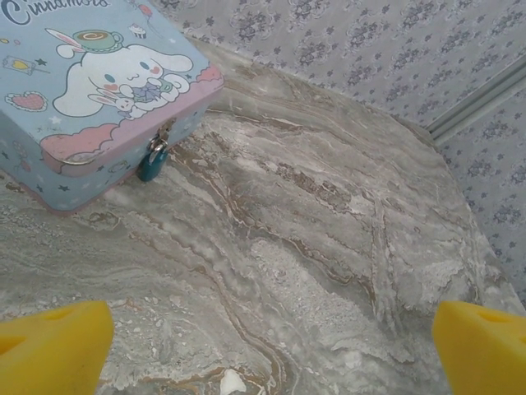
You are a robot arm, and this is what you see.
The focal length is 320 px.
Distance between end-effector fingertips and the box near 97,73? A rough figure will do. Approximately 22 cm.
